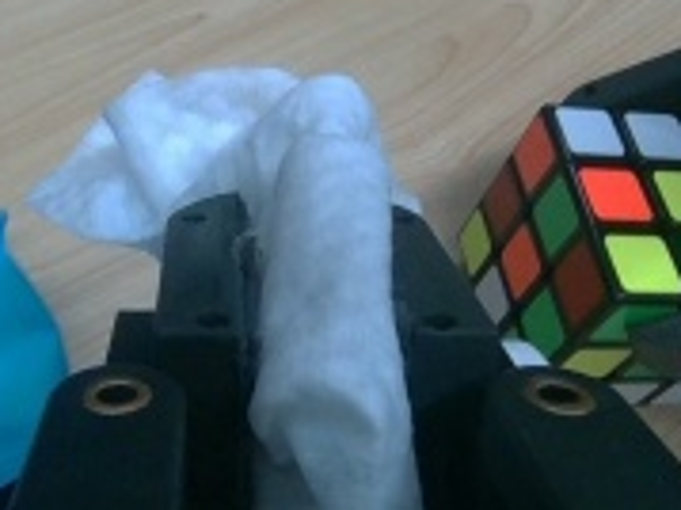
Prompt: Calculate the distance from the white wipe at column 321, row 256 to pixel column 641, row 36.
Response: 30.4 centimeters

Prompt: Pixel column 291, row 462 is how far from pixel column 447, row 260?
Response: 3.0 centimeters

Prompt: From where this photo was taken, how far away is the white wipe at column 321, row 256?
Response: 8.2 centimeters

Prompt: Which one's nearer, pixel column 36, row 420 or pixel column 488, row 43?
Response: pixel column 36, row 420

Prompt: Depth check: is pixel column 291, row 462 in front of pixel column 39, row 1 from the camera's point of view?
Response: yes

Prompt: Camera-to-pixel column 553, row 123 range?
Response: 20.7 centimeters

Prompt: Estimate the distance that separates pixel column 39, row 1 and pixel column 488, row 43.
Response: 16.9 centimeters

